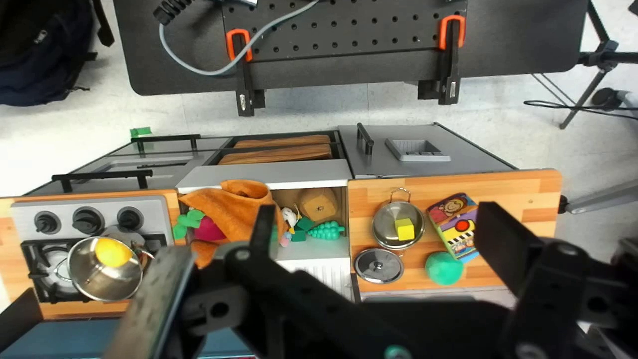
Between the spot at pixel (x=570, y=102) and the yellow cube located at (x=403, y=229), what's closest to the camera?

Closer: the yellow cube located at (x=403, y=229)

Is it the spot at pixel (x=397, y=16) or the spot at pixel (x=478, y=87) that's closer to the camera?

I'd say the spot at pixel (x=397, y=16).

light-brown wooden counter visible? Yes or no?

Yes.

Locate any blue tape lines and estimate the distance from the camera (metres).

No blue tape lines in view, so I can't say.

